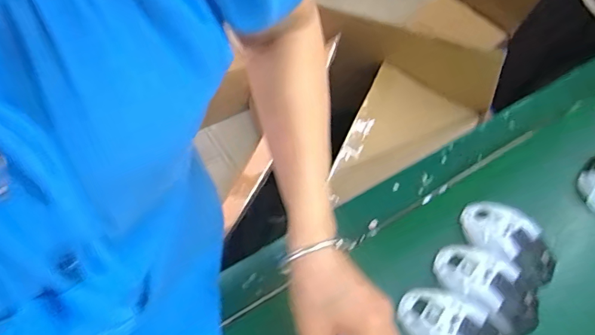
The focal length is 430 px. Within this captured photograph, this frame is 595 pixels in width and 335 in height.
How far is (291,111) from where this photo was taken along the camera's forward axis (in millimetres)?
353

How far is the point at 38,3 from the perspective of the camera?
5.58 inches

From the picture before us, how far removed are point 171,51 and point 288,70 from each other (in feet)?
0.591

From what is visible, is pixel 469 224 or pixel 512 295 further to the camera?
pixel 469 224

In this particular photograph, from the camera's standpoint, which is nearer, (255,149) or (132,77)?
(132,77)

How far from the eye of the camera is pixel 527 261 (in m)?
0.477

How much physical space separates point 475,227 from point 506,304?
97 millimetres

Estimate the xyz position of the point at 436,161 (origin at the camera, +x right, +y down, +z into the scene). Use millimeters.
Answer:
(196, -9, 592)

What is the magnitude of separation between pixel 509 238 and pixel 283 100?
310mm

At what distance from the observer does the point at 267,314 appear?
0.452m

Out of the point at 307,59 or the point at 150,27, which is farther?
the point at 307,59

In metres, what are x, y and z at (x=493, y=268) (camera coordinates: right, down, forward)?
(0.209, 0.108, 0.453)

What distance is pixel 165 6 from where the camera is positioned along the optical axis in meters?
0.170

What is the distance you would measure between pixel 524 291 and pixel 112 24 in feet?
1.523

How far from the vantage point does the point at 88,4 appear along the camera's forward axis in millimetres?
151

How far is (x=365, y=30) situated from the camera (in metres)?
0.670

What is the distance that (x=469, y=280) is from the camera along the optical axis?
1.495 feet

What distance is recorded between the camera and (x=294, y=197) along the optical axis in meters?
0.353

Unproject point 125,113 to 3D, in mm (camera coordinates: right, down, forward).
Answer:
(-72, -23, 178)

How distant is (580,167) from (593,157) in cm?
2.1

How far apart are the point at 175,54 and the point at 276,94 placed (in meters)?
0.185

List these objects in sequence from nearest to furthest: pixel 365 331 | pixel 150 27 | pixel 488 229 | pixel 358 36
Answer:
pixel 150 27, pixel 365 331, pixel 488 229, pixel 358 36

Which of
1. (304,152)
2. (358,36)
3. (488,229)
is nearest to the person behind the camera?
(304,152)
